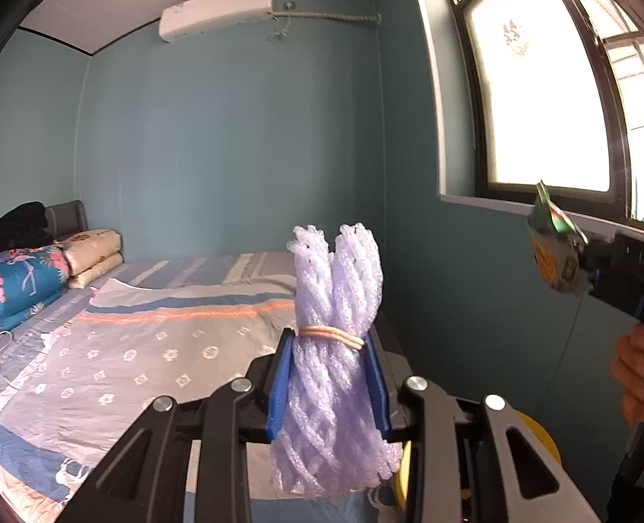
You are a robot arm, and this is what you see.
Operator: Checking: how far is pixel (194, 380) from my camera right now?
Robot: 547 mm
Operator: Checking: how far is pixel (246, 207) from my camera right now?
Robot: 1727 mm
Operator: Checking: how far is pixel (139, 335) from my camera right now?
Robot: 702 mm
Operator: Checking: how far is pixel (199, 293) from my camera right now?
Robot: 961 mm
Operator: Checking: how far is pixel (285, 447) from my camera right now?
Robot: 86 mm
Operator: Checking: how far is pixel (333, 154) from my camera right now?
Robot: 1642 mm
